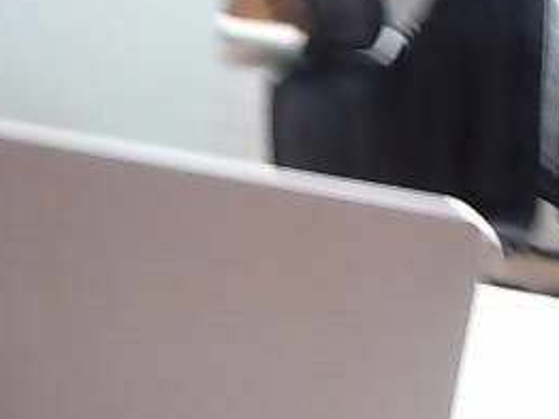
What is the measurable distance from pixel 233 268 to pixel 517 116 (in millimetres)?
2183

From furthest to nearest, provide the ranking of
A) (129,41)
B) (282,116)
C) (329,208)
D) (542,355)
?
1. (129,41)
2. (282,116)
3. (542,355)
4. (329,208)

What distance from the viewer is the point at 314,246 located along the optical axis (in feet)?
2.418

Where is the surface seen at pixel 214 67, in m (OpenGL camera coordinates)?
(-0.182, 0.403, -2.788)

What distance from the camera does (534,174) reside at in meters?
2.838

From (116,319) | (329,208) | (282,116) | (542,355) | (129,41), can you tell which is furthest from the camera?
(129,41)

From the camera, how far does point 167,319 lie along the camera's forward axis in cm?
79.4

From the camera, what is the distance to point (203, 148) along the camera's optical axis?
2853 mm

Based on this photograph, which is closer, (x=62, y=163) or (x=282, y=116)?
(x=62, y=163)

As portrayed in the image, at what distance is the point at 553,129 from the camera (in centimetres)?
284.0

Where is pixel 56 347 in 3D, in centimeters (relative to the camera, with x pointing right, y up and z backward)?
(-18.3, -11.4, -83.3)

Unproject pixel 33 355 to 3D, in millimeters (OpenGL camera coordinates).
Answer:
(-204, -122, -842)

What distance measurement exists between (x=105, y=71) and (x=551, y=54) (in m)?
1.249

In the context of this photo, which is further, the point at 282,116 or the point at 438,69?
the point at 438,69

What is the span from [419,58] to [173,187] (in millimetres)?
2131

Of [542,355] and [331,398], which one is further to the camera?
[542,355]

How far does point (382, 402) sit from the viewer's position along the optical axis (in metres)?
0.763

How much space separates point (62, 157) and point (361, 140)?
1.345 m

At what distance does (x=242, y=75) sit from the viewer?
11.648ft

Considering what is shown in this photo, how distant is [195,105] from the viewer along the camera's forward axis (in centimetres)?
279.6

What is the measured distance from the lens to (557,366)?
4.104 feet

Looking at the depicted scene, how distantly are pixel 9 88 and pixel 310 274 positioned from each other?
1919 mm

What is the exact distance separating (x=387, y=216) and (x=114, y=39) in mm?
2008
